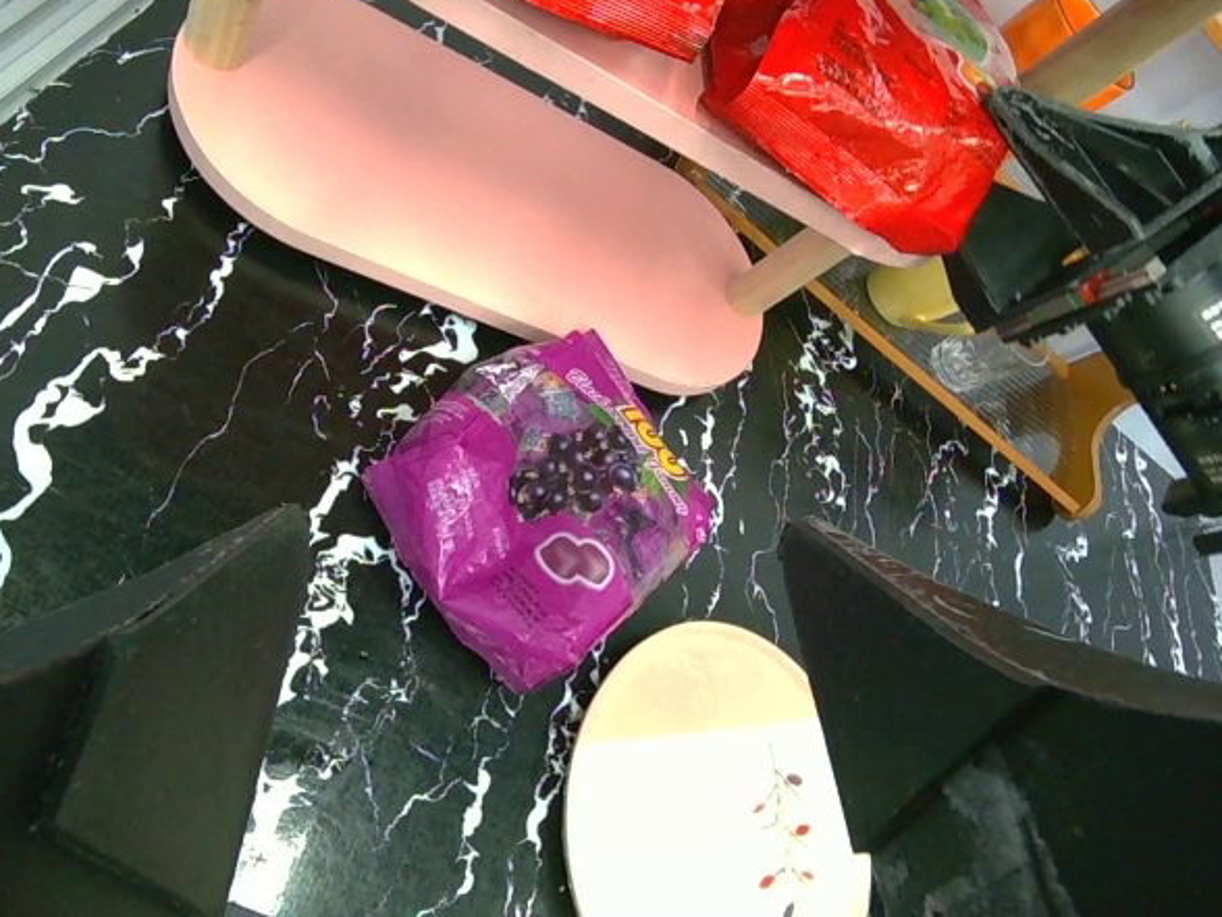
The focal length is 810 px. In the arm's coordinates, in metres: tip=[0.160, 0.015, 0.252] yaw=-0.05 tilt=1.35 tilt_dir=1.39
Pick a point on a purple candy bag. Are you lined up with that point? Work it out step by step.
Purple candy bag: pixel (539, 506)
Going straight down, the gripper lands at: (257, 687)
Error right in the picture ≈ 0.107 m
Error up in the picture ≈ 0.087 m
Picture right, in the arm's axes = (cos(yaw), sin(yaw)) = (cos(-0.05), sin(-0.05)) = (0.999, -0.050)
Picture up, in the arm's axes = (-sin(yaw), cos(yaw)) = (0.050, 0.999)
Move = error right × picture right + error up × picture up = 0.107 × (0.999, -0.050) + 0.087 × (0.050, 0.999) = (0.111, 0.082) m
Target = tip + move = (0.160, 0.015) + (0.111, 0.082) = (0.271, 0.097) m
Length of the move = √(0.111² + 0.082²) = 0.138 m
Lined up (within 0.02 m)? 0.138 ≥ 0.02, so no
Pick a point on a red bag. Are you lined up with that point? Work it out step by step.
Red bag: pixel (846, 94)
Going straight down, the gripper lands at: (257, 687)
Error right in the picture ≈ 0.126 m
Error up in the picture ≈ 0.192 m
Picture right, in the arm's axes = (cos(yaw), sin(yaw)) = (cos(-0.05), sin(-0.05)) = (0.999, -0.050)
Picture up, in the arm's axes = (-sin(yaw), cos(yaw)) = (0.050, 0.999)
Move = error right × picture right + error up × picture up = 0.126 × (0.999, -0.050) + 0.192 × (0.050, 0.999) = (0.135, 0.186) m
Target = tip + move = (0.160, 0.015) + (0.135, 0.186) = (0.295, 0.201) m
Length of the move = √(0.135² + 0.186²) = 0.230 m
Lined up (within 0.02 m)? 0.230 ≥ 0.02, so no
